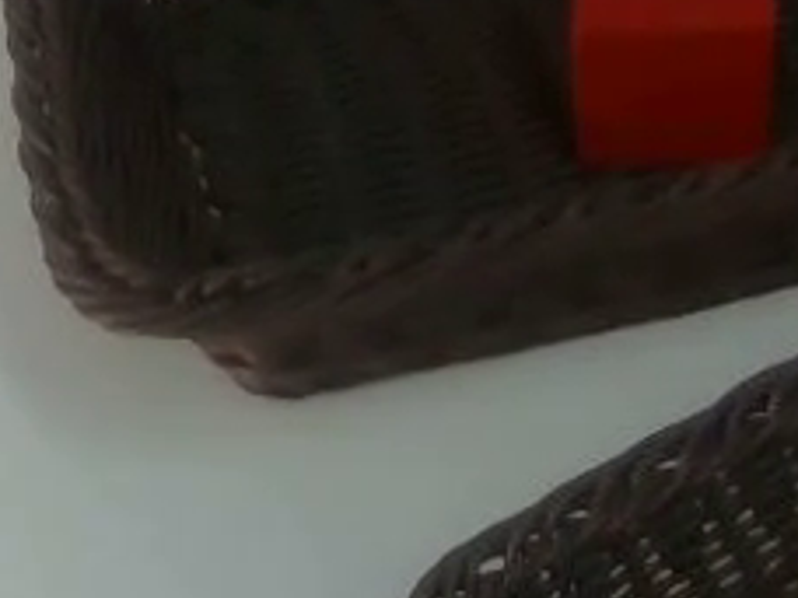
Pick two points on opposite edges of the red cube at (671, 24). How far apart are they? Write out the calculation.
True span ≈ 4.8 cm
Edge pixels: (575, 24), (775, 24)
Span in pixels = 775 - 575 = 200 px
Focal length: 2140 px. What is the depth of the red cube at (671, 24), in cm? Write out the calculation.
Distance from the camera = focal length * true span / span in pixels = 2140 * 4.8 / 200 = 51.4 cm
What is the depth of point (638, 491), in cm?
45.9
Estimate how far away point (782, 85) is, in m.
0.58
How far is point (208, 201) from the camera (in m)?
0.58
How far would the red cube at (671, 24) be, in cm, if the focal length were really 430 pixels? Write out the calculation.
Distance from the camera = focal length * true span / span in pixels = 430 * 4.8 / 200 = 10.3 cm
